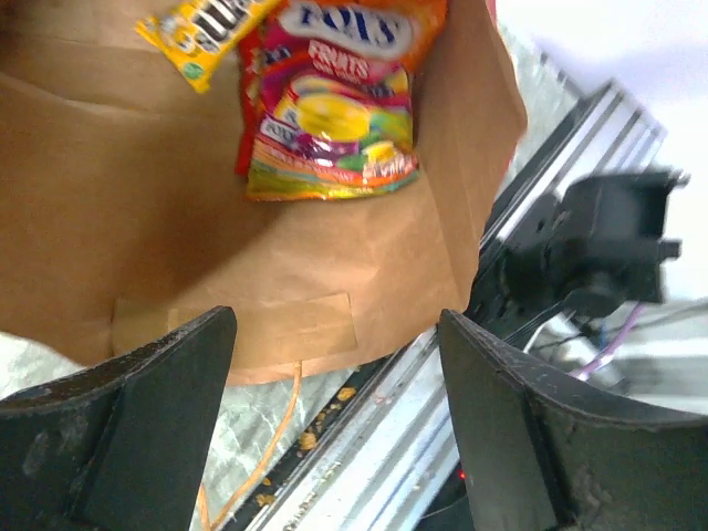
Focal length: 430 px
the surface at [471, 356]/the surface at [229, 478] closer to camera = The surface at [471, 356].
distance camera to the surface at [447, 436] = 34.4 centimetres.
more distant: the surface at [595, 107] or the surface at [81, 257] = The surface at [595, 107].
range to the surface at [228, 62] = 33.9 centimetres.
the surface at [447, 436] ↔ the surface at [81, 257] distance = 28.7 centimetres.
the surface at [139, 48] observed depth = 31.6 centimetres.
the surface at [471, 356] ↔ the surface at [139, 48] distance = 33.2 centimetres.
